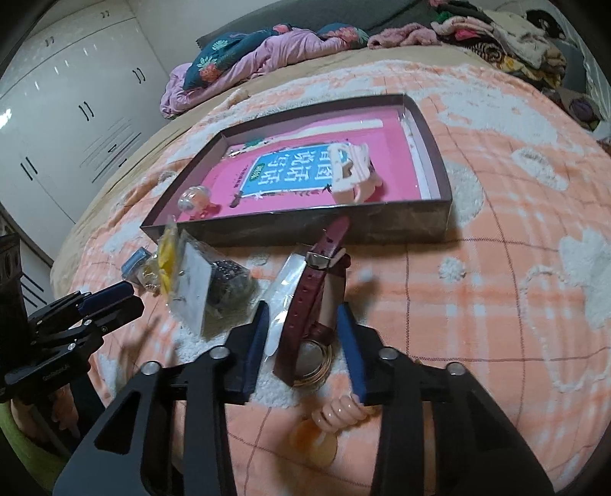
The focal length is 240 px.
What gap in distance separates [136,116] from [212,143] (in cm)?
246.4

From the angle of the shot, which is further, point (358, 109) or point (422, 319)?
point (358, 109)

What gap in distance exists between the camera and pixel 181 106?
1239mm

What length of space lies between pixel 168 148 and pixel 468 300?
2.664ft

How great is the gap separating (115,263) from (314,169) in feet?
1.10

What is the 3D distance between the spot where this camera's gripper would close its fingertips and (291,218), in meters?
0.07

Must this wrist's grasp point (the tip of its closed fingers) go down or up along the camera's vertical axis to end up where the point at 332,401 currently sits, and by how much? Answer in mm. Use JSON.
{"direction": "down", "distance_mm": 44}

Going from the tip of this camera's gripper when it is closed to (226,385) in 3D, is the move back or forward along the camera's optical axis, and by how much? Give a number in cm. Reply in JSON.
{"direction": "back", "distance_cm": 6.4}

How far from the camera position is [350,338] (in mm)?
90

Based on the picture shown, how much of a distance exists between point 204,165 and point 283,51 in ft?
4.12

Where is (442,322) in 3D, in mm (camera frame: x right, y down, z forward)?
(82, 42, 116)

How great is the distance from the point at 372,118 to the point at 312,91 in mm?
289

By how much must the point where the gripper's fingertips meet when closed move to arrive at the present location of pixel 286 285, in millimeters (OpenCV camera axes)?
(-12, -13, 27)

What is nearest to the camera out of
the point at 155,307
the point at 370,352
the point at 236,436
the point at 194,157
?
the point at 370,352

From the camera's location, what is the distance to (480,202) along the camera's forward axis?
146 millimetres

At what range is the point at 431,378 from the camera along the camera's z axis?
63mm

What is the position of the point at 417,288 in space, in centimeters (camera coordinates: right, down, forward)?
(7.2, 2.4, 13.4)

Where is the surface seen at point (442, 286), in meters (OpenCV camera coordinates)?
(0.087, 0.022, 0.127)

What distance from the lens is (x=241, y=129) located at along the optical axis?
342 millimetres

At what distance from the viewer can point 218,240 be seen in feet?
0.67

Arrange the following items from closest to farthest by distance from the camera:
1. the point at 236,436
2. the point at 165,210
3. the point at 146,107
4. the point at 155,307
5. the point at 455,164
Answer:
the point at 236,436, the point at 455,164, the point at 155,307, the point at 165,210, the point at 146,107

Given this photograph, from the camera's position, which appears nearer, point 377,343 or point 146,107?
point 377,343

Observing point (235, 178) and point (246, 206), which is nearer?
point (246, 206)

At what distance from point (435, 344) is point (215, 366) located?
0.375ft

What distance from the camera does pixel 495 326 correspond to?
98mm

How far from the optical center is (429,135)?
167 millimetres

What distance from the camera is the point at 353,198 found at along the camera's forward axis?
0.560 feet
